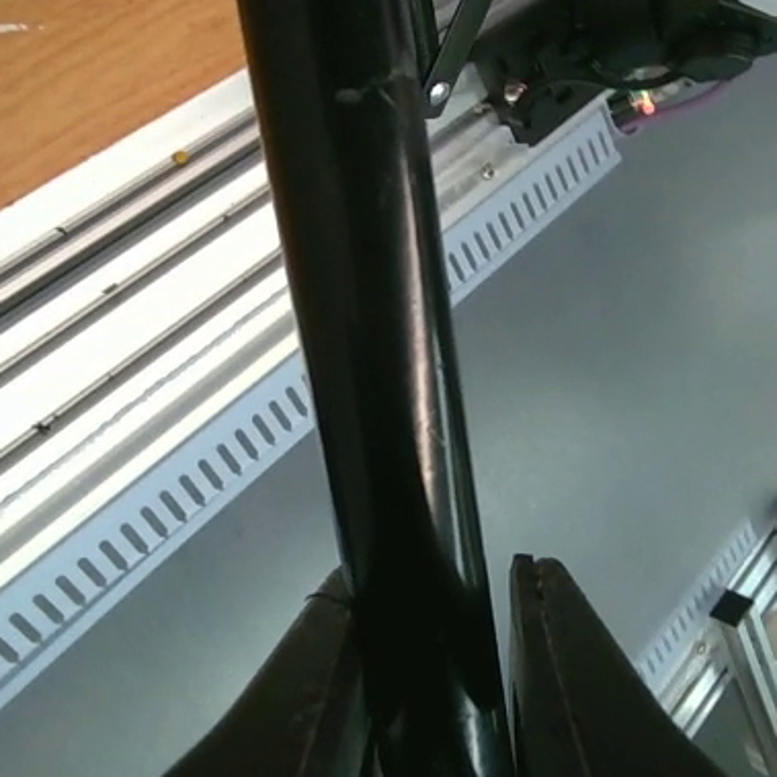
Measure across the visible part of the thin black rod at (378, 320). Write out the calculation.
Actual size ≈ 1.4 cm
Edges: (300, 335), (447, 308)
Size in the image = √((447 − 300)² + (335 − 308)²) = 149 px
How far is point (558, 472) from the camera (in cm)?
53.6
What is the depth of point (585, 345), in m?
0.538
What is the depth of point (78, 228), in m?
0.341
